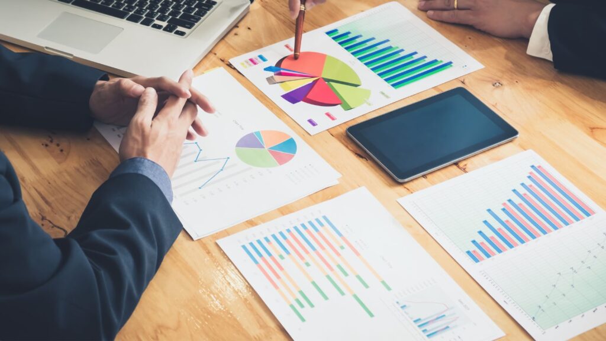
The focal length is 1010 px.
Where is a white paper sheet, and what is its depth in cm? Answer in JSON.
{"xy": [353, 277], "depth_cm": 109.8}
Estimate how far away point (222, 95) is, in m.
1.32
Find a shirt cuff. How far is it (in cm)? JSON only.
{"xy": [148, 172], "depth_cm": 113.1}
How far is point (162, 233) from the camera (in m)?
1.09
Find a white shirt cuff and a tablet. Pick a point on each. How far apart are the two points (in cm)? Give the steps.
White shirt cuff: at (541, 37), depth ≈ 141.1 cm
Tablet: at (431, 133), depth ≈ 126.3 cm
Gap across the image ≈ 22.2 cm
Depth gap = 141.1 - 126.3 = 14.8 cm
Total distance = √(gap across the image² + depth gap²) = √(22.2² + 14.8²) = 26.7 cm
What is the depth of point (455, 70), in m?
1.39
